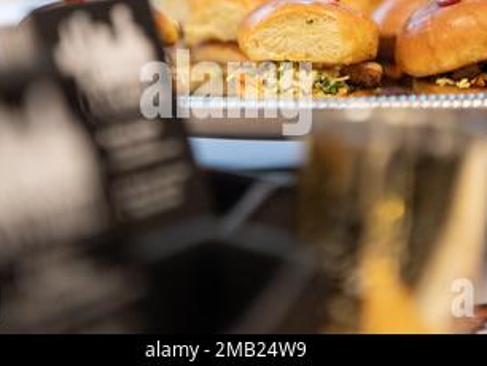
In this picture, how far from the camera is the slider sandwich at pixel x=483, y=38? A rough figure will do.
~0.83m

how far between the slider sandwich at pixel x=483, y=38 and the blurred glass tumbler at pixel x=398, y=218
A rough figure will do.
~0.32m

